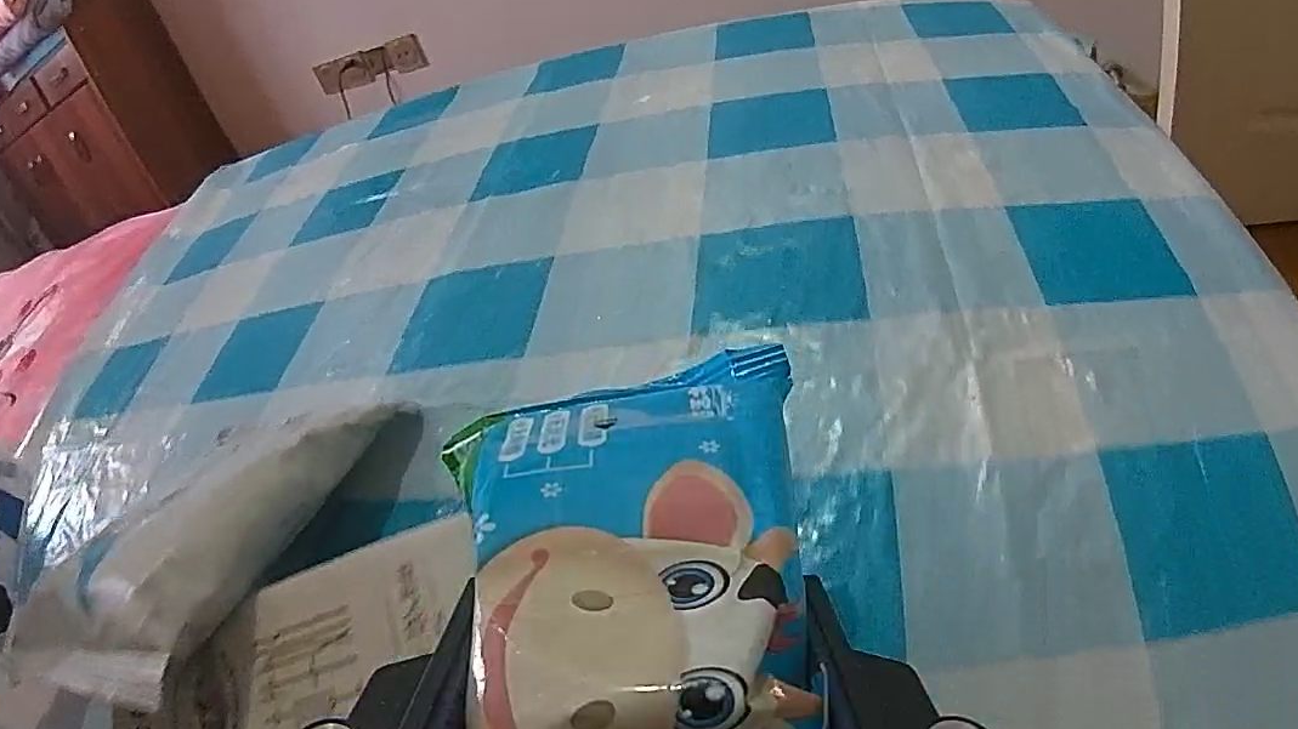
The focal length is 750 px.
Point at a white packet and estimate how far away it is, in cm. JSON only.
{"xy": [103, 627], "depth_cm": 13.3}
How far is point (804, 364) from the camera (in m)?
0.22
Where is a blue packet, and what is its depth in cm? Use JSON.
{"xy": [644, 716], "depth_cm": 8.5}
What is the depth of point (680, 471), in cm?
11.7
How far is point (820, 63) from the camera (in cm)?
35.1
